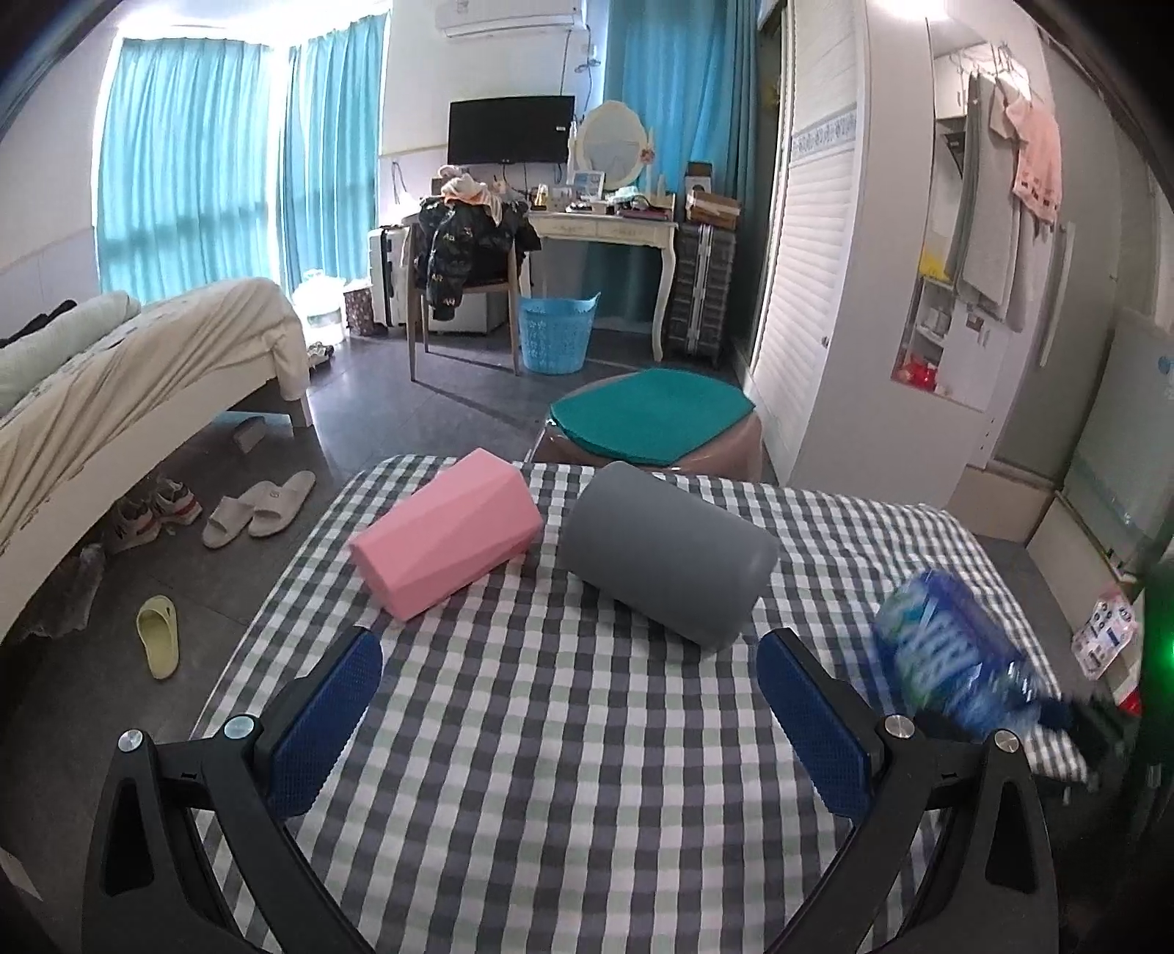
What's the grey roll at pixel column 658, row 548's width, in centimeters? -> Around 6.7 centimeters
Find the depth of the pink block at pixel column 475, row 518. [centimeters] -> Around 23.8 centimeters
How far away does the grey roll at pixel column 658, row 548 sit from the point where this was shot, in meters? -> Around 0.218 meters
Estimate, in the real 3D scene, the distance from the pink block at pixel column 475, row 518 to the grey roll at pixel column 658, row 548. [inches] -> Around 3.8 inches
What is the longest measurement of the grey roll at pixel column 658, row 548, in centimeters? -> Around 10.5 centimeters
